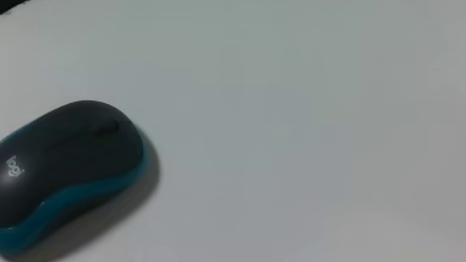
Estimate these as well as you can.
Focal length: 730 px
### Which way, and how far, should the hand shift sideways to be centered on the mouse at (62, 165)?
6.9 cm to the left.

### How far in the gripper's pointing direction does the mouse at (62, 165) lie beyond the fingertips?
22.0 cm.

